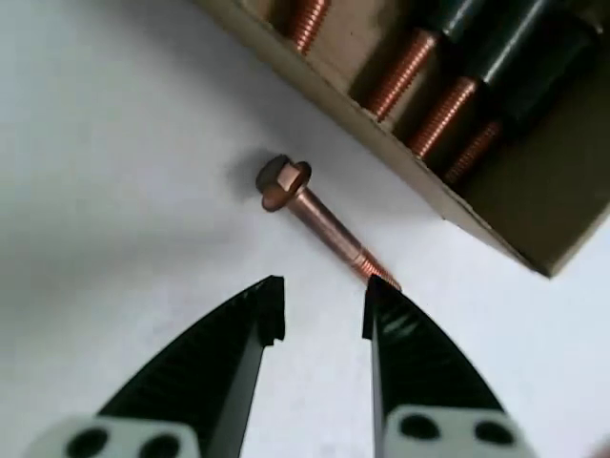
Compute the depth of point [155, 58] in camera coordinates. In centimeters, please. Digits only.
14.0
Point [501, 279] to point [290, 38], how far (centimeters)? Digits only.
13.9
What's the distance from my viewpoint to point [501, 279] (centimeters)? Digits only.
19.7
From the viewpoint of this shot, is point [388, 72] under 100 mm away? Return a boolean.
false
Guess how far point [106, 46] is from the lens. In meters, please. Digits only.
0.136
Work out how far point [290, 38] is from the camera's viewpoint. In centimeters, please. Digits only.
13.8
